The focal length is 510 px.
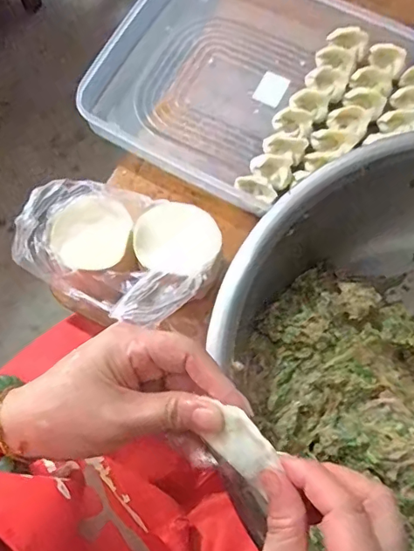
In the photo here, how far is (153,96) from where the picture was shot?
603mm

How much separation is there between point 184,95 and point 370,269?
28.3cm

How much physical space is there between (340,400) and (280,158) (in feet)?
0.847

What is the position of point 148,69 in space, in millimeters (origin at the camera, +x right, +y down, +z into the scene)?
(-69, -234, 613)

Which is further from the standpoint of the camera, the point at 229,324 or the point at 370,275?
the point at 370,275

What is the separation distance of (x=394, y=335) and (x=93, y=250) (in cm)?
27.1

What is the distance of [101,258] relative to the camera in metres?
0.463

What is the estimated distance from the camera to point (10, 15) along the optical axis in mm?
1283

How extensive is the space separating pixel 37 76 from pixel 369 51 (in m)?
0.874

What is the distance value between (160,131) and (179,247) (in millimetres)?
183

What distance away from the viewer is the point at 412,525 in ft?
1.324

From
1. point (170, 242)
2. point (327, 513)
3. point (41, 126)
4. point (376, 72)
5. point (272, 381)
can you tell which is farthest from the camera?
point (41, 126)

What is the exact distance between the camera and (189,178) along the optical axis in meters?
0.556

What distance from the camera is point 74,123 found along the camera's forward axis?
1.216 m

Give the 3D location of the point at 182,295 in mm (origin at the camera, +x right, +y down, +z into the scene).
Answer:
(-21, 18, 427)

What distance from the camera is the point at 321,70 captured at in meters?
0.581

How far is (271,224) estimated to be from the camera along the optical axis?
1.311 feet

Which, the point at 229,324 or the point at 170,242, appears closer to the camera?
the point at 229,324

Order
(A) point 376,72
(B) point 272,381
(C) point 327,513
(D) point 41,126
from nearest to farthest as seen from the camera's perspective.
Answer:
(C) point 327,513, (B) point 272,381, (A) point 376,72, (D) point 41,126

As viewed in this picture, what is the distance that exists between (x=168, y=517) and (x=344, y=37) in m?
0.541

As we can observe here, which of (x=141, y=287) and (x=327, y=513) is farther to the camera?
(x=141, y=287)

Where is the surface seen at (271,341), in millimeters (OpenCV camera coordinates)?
(53, 55, 423)

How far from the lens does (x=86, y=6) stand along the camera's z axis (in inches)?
53.05
